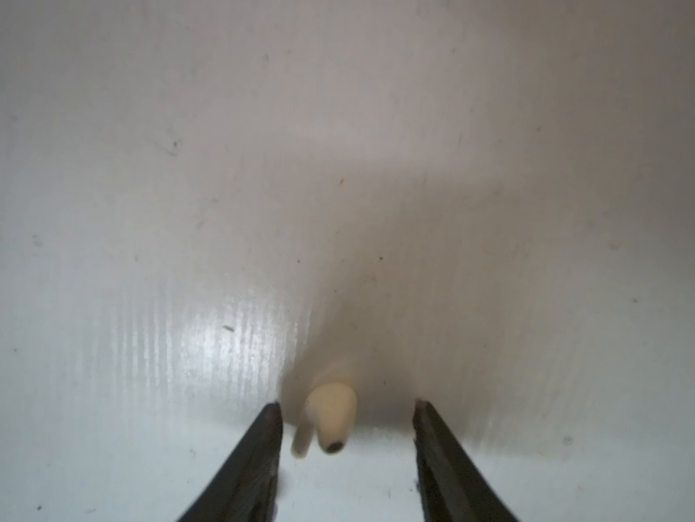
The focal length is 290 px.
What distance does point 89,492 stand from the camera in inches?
4.09

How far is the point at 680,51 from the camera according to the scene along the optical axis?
0.261 feet

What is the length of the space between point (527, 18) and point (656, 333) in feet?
0.326

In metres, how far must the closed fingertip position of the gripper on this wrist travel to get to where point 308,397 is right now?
0.015

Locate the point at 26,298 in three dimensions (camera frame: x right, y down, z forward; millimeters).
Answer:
(-100, 11, 89)

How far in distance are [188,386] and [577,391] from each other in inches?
5.19

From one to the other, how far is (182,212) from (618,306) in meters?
0.138

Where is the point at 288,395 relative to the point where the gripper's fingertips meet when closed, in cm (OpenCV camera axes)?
(-2.0, -0.6, 0.5)

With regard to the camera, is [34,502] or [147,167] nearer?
[147,167]

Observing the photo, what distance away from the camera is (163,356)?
0.313 ft

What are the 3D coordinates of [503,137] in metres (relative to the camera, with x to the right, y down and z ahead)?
(0.045, -0.033, 0.084)

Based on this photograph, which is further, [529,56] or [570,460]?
[570,460]

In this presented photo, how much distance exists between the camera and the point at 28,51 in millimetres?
76

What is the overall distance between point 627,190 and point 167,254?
0.455 ft

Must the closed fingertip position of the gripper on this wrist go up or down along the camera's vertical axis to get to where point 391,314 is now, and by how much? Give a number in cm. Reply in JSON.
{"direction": "up", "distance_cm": 3.3}

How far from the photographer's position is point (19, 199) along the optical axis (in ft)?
0.273

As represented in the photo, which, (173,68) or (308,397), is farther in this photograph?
(308,397)

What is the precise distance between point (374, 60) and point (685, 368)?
136 mm

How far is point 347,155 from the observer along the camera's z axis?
0.275ft

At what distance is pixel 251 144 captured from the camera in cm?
8.2

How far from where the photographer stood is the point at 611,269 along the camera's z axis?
0.302ft

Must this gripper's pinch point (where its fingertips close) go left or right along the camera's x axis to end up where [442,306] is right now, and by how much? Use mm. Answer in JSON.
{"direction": "right", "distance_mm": 31}

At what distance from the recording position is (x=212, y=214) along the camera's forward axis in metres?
0.086

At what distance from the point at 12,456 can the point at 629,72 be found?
0.738 ft

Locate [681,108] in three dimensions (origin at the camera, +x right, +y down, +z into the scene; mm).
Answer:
(94, -40, 82)
